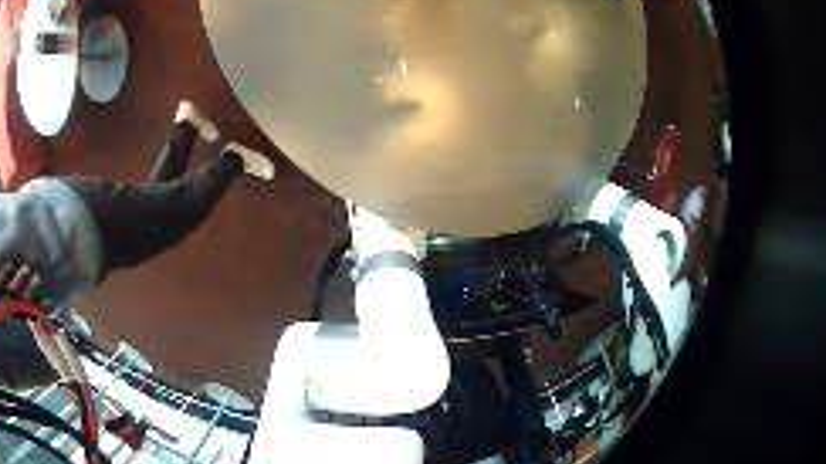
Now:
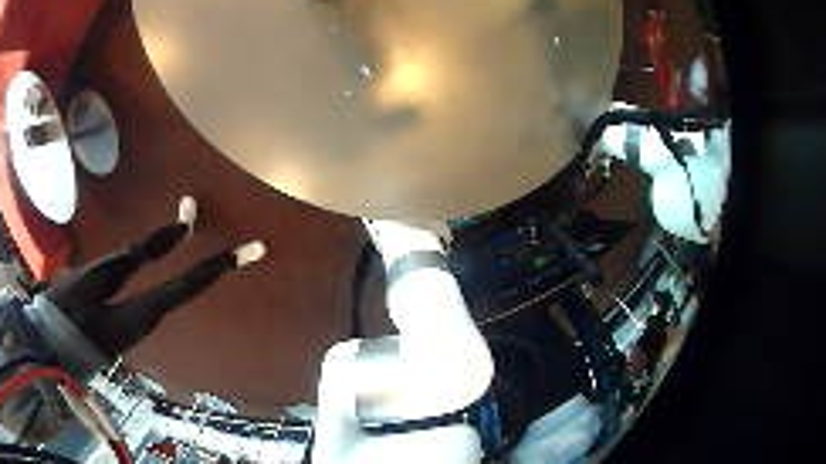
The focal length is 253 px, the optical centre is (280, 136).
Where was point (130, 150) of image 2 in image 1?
[132, 86]
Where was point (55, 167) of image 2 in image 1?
[57, 80]
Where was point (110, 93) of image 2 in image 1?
[131, 25]
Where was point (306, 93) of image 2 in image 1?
[339, 69]
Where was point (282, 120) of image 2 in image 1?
[308, 88]
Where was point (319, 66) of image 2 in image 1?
[359, 49]
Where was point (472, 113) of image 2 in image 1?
[481, 139]
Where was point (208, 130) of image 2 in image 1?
[232, 76]
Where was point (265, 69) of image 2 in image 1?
[308, 36]
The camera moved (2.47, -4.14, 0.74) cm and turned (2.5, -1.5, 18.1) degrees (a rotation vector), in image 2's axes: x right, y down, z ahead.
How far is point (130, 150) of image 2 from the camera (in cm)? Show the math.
In image 1: (132, 86)
Lens distortion: too large to triangulate
Estimated depth ~ 147.8 cm
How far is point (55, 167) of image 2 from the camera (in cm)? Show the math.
In image 1: (57, 80)
Lens distortion: too large to triangulate
Estimated depth ~ 102.9 cm
